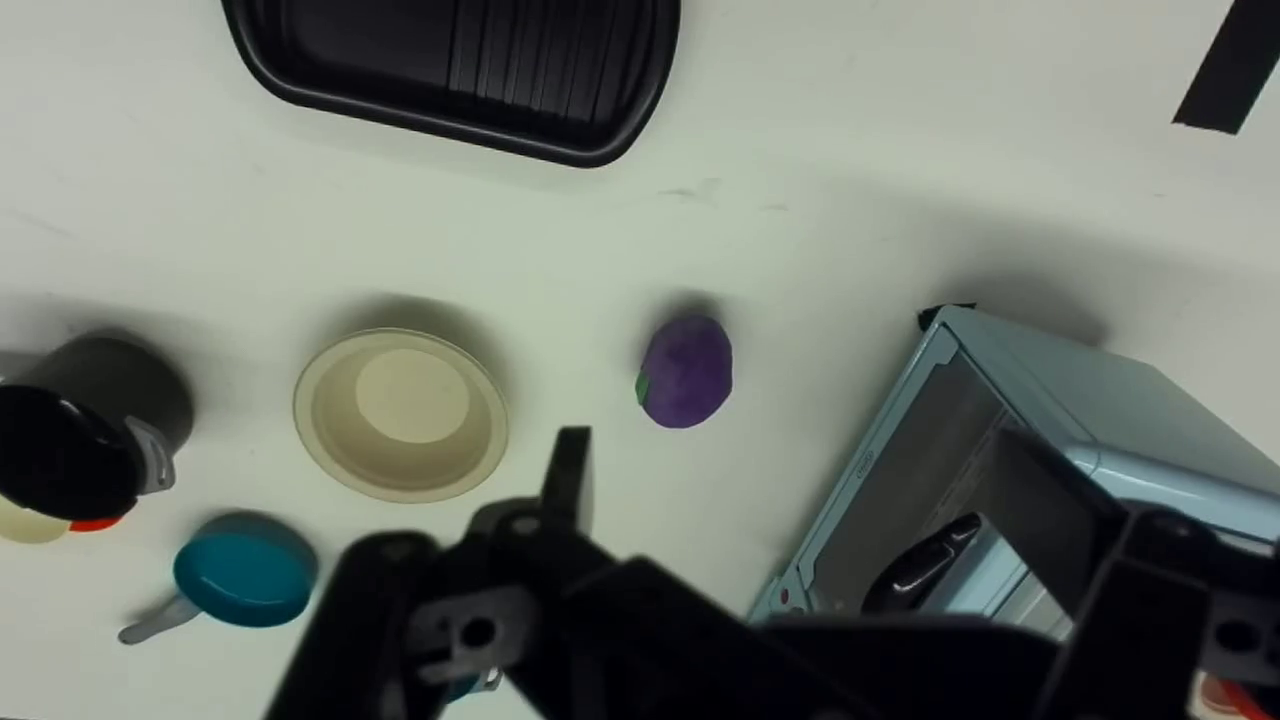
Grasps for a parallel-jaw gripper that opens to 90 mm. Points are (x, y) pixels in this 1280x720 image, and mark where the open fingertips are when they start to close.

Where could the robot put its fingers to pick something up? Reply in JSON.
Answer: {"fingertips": [[635, 340], [727, 404]]}

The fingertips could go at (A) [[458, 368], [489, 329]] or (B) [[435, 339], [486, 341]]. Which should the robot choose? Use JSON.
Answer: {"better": "A", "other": "finger_hits_object"}

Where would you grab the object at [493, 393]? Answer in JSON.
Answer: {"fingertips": [[461, 381], [522, 385]]}

